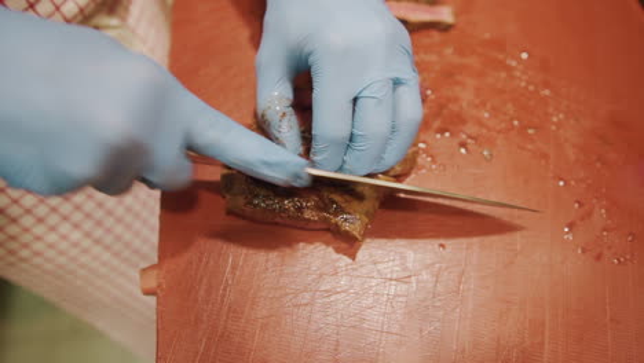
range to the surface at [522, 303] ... 33.9 cm
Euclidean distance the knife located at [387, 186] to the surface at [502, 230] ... 9.4 cm
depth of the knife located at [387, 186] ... 32.0 cm
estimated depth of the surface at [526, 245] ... 35.3 cm
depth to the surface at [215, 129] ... 30.6 cm
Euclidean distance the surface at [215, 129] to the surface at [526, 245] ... 21.4 cm
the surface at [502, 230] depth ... 35.6 cm
